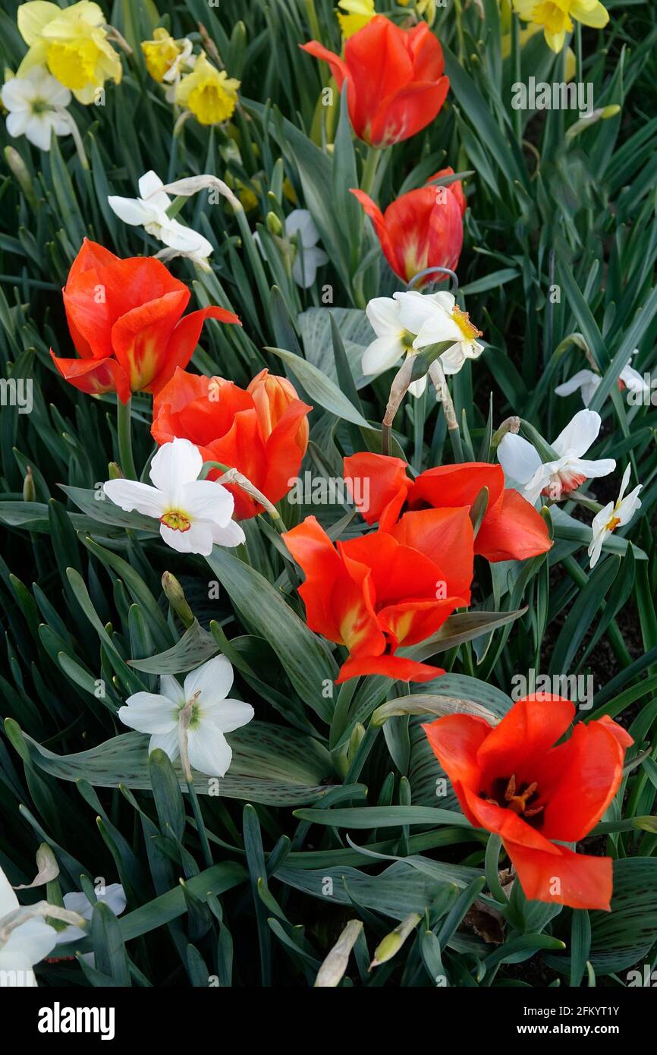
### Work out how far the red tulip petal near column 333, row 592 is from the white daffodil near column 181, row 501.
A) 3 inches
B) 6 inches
A)

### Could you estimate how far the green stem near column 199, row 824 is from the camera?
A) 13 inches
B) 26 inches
B)

